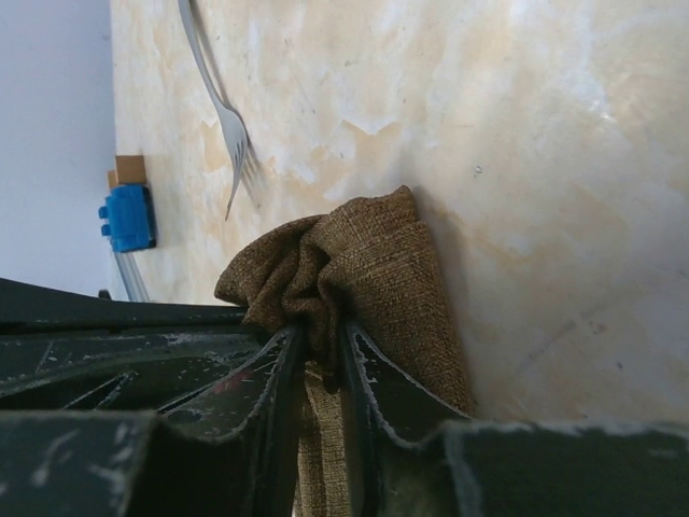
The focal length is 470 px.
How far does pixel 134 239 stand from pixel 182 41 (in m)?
0.191

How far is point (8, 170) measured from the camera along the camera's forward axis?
1.811ft

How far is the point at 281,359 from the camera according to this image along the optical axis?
0.104 metres

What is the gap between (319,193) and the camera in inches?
6.69

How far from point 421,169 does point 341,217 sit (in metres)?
0.025

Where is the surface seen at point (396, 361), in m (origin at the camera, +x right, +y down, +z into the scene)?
(0.014, 0.027, 0.123)

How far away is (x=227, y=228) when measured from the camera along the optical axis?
25.6cm

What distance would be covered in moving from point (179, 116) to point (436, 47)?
24.0 cm

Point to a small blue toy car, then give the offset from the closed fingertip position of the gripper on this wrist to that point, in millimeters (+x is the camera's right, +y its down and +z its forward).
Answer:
(126,215), offset (-182, -58, 251)

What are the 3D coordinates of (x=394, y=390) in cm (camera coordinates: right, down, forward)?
(0.9, 2.5, 8.8)

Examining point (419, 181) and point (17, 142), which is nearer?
point (419, 181)

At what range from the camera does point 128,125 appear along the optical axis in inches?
18.23

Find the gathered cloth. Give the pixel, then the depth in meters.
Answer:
(383,269), 0.121 meters

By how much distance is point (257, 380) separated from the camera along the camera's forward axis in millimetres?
91

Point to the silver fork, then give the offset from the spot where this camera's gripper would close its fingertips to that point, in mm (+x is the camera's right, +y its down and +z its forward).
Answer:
(226,119), offset (-51, -91, 81)

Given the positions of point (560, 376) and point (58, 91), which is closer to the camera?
point (560, 376)

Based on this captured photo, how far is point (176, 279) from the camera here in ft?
1.243

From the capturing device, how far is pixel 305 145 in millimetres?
174

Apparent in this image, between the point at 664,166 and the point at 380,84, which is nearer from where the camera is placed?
the point at 664,166
